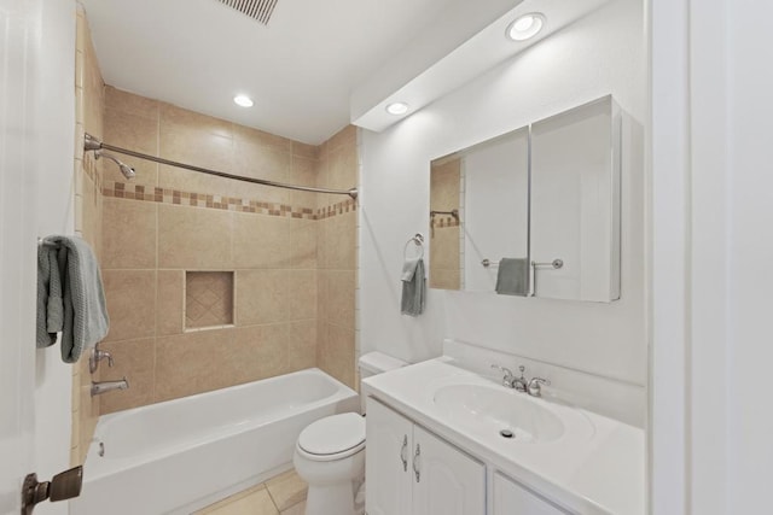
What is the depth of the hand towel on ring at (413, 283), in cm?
177.9
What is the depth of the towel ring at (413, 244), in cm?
182.3
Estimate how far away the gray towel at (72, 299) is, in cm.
79.9
